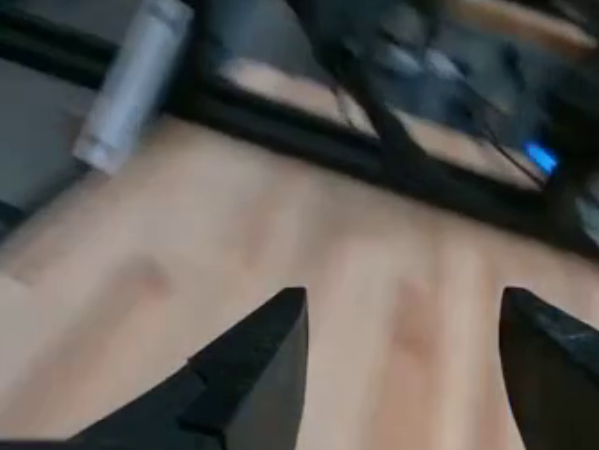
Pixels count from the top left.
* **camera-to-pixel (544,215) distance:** 0.505 m
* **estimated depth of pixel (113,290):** 0.359 m
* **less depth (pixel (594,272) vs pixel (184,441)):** Pixel (184,441)
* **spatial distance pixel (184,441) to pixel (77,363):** 0.278 m
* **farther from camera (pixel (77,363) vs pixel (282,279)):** Pixel (282,279)
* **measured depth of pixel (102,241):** 0.391 m
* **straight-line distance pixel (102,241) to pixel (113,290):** 0.046 m
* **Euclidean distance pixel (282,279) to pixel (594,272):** 0.294 m
